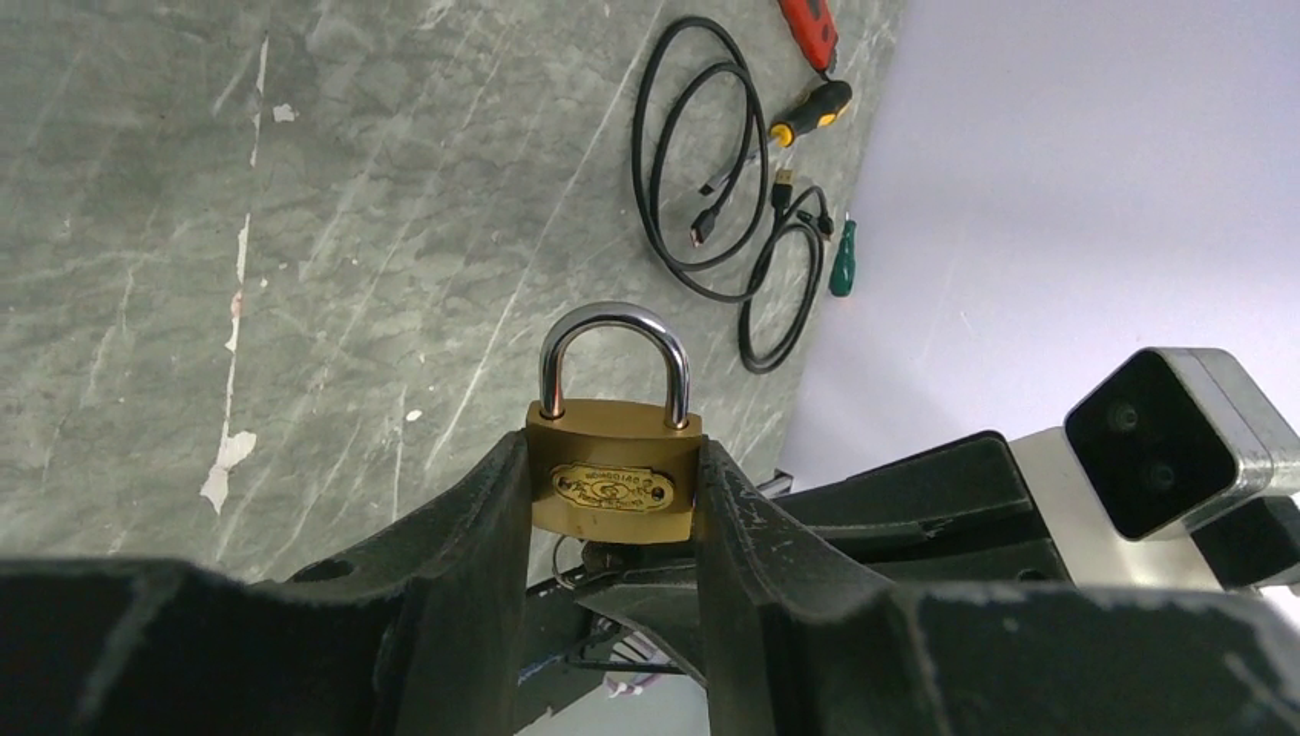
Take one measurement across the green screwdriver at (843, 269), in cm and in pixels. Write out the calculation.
Physical span ≈ 8.5 cm
Opposite edges: (838, 297), (854, 222)
Apparent span = √((854 − 838)² + (297 − 222)²) = 77 px
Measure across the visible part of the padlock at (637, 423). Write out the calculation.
Physical span ≈ 3.6 cm
Opposite edges: (526, 423), (701, 423)
Apparent span = 701 − 526 = 175 px
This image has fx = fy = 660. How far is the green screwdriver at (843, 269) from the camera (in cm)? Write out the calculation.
Distance = focal length × physical span ÷ apparent span = 660 × 8.5 ÷ 77 = 72.9 cm
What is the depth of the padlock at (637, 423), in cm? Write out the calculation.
Distance = focal length × physical span ÷ apparent span = 660 × 3.6 ÷ 175 = 13.6 cm
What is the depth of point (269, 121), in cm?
22.7
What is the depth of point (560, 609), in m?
0.47
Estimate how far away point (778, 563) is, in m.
0.08
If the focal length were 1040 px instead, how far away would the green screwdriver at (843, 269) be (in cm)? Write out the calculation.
Distance = focal length × physical span ÷ apparent span = 1040 × 8.5 ÷ 77 = 114.8 cm
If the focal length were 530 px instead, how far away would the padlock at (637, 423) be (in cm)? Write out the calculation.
Distance = focal length × physical span ÷ apparent span = 530 × 3.6 ÷ 175 = 10.9 cm
